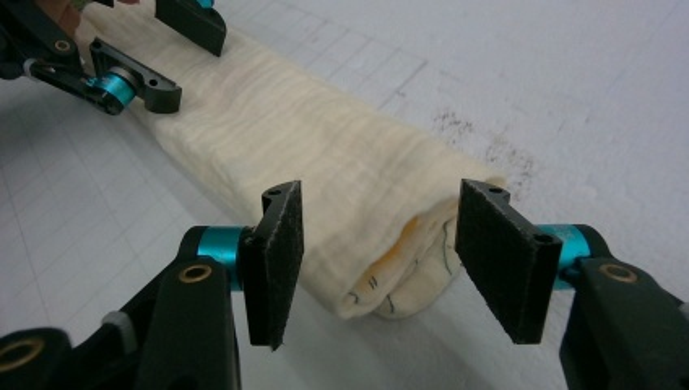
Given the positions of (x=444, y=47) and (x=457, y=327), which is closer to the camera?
(x=457, y=327)

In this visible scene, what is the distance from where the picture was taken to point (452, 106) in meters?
0.159

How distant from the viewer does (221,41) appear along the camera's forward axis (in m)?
0.201

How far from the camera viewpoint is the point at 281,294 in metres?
0.074

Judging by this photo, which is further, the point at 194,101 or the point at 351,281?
the point at 194,101

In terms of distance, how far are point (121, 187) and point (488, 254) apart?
0.195 meters

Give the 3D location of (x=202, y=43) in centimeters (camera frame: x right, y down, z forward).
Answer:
(-8.2, -8.8, 20.5)

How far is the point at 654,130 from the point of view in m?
0.128

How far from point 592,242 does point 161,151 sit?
0.204m

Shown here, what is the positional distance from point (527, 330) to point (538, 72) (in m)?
0.129

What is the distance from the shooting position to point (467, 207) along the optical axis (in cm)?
8.8

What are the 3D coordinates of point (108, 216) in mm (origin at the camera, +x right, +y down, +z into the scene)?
(-125, 12, 186)

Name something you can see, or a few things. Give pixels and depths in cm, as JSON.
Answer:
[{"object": "roll", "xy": [390, 285], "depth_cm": 9.5}]

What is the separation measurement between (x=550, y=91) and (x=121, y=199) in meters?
0.217

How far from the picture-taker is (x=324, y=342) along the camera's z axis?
0.123m

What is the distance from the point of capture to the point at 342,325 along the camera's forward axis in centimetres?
12.4

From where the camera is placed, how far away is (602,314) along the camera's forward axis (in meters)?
0.055

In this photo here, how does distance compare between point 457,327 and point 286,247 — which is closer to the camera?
point 286,247
